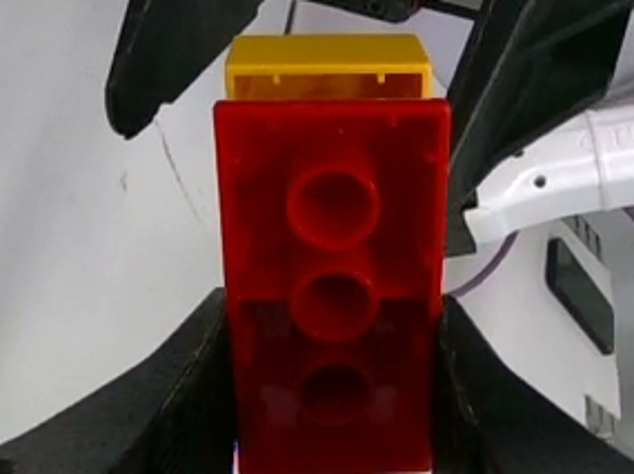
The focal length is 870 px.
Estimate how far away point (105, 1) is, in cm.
55.2
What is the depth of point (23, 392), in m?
0.419
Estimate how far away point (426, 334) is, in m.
0.128
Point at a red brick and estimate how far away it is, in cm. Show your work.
Pixel: (332, 288)
Edges: (225, 288), (439, 285)
Size in the image = √((439 - 225)² + (288 - 285)²) = 214 px
Real size ≈ 3.1 cm
Depth = focal length · real size / size in the image = 870 · 3.1 / 214 = 12.6 cm
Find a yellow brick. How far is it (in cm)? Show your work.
Pixel: (330, 70)
Edges: (225, 67), (430, 67)
Size in the image = 430 - 225 = 205 px
Real size ≈ 2.9 cm
Depth = focal length · real size / size in the image = 870 · 2.9 / 205 = 12.3 cm
